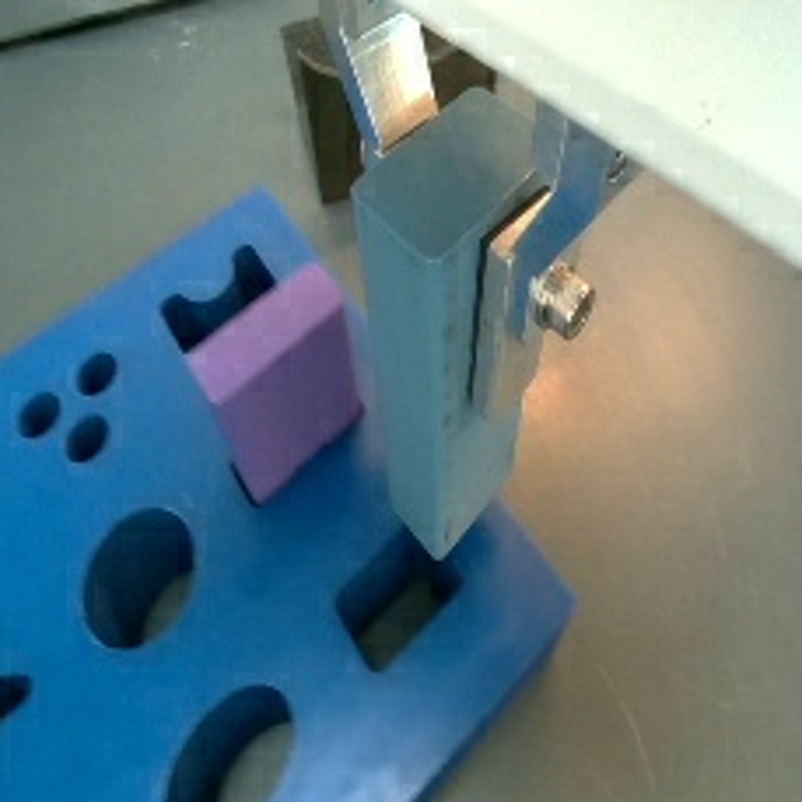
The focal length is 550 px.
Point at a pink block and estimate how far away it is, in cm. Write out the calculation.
Position in the image: (278, 383)
Edge pixels: (222, 426), (347, 342)
Size in the image = sqrt((347 - 222)^2 + (426 - 342)^2) = 151 px
Physical size: about 5.0 cm
Depth = focal length * physical size / size in the image = 550 * 5.0 / 151 = 18.2 cm
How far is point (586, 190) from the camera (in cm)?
9.8
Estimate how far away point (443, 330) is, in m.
0.123
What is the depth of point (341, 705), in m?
0.188
